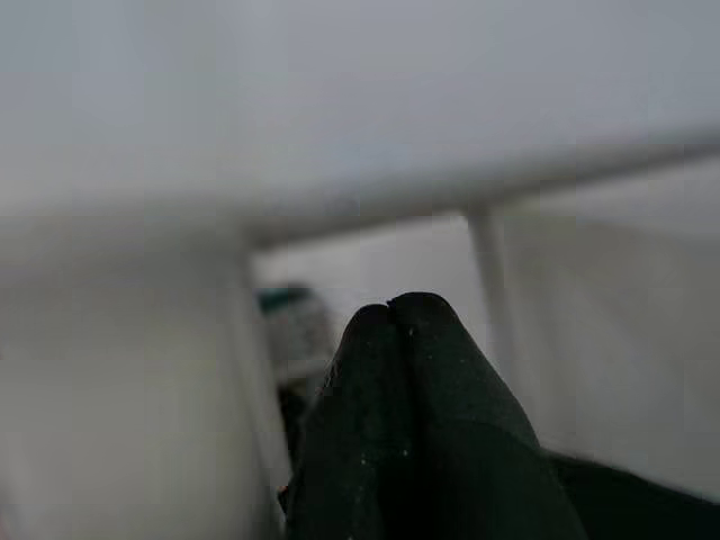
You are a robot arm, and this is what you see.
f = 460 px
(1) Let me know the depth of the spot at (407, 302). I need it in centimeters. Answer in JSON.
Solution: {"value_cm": 8.5}
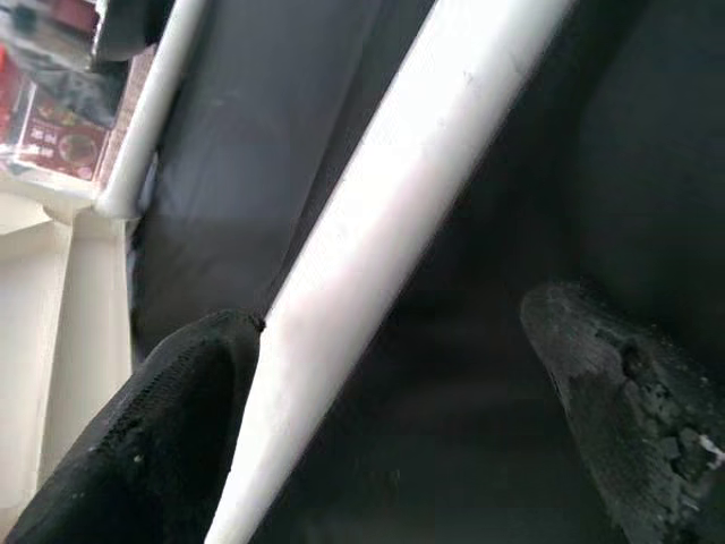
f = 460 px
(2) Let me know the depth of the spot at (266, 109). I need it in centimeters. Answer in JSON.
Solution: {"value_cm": 28.9}
